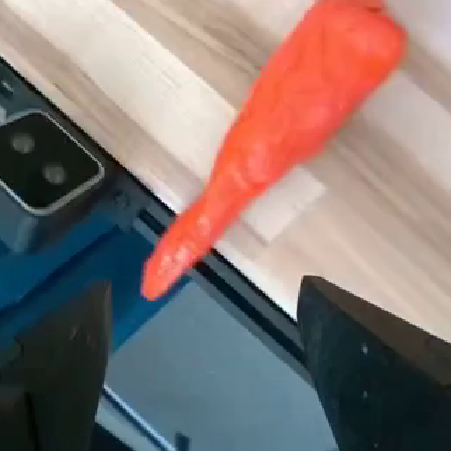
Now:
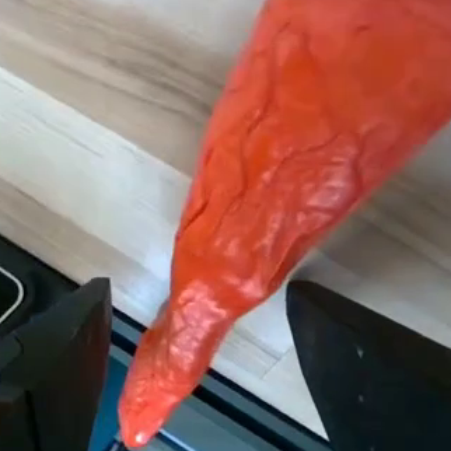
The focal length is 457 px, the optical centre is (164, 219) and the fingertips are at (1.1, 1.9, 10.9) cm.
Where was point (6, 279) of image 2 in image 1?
[92, 161]
